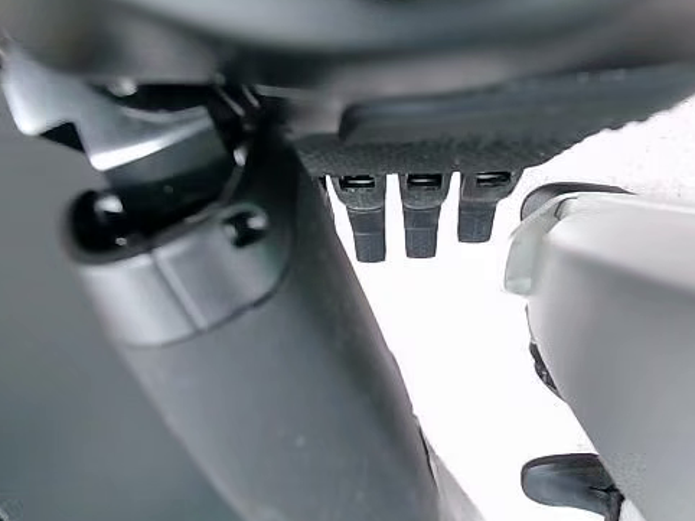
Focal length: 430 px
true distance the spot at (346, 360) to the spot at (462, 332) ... 533 mm
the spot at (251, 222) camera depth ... 61 mm
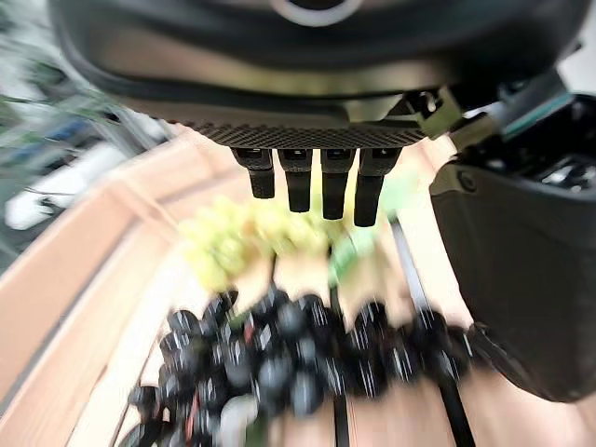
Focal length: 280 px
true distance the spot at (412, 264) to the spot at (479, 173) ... 162 mm
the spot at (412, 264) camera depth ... 217 mm
